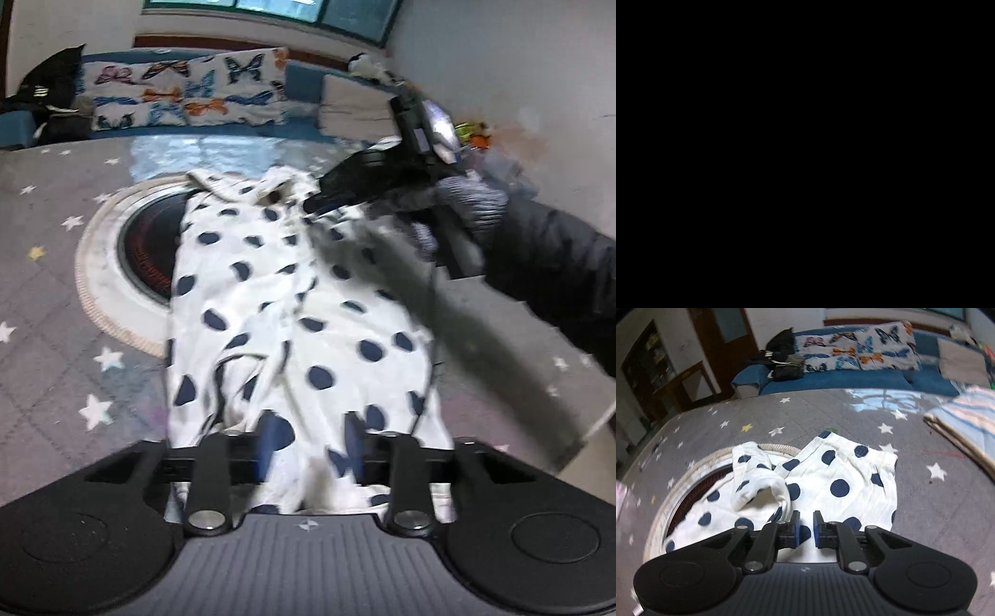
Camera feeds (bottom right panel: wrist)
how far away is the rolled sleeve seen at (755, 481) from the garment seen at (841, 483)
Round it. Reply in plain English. I'd say 9 cm.
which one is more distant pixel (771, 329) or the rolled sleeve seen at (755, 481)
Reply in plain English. The farther one is pixel (771, 329).
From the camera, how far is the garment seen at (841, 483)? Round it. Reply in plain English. I'd say 19 cm.
